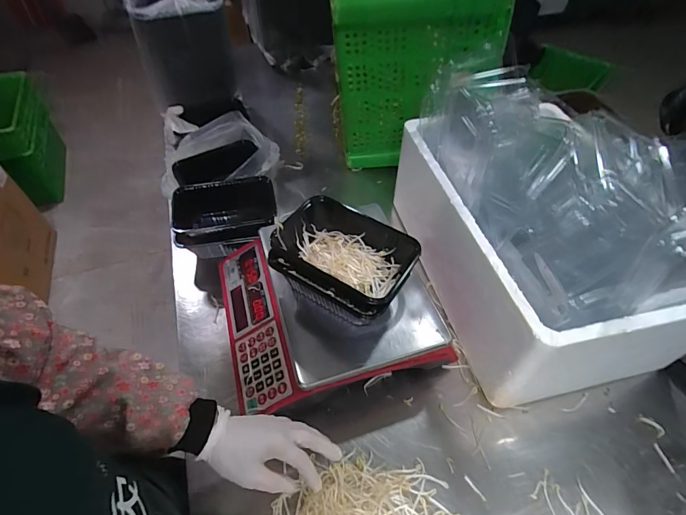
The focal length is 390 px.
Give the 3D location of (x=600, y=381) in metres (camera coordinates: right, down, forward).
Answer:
(0.393, 0.190, 0.595)

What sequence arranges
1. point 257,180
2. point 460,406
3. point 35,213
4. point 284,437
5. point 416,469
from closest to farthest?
point 284,437
point 416,469
point 460,406
point 257,180
point 35,213

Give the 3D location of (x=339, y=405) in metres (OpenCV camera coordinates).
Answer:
(-0.005, 0.231, 0.609)

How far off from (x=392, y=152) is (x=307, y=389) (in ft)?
1.974

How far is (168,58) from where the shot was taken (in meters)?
0.882

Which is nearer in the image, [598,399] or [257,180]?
[598,399]

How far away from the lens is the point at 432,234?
69.9 cm

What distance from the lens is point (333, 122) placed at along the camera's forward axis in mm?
1018

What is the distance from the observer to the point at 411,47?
2.450 ft

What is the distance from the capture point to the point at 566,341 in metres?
0.434

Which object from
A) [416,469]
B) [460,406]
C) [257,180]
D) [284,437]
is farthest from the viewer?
[257,180]

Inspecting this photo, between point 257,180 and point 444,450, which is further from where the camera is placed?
point 257,180

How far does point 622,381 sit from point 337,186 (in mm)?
663

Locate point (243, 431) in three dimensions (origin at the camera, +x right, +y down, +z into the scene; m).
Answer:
(-0.112, 0.195, 0.438)

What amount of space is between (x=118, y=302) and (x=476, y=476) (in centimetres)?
161.4

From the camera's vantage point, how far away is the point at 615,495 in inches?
19.96

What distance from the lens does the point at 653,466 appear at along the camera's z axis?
0.532m

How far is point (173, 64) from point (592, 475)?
1.098 meters

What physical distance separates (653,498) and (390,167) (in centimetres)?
73.1

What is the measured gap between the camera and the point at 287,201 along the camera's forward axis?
871mm

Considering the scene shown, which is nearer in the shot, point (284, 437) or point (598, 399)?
point (284, 437)

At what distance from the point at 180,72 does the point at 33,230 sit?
1.188 meters

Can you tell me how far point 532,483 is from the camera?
517 millimetres
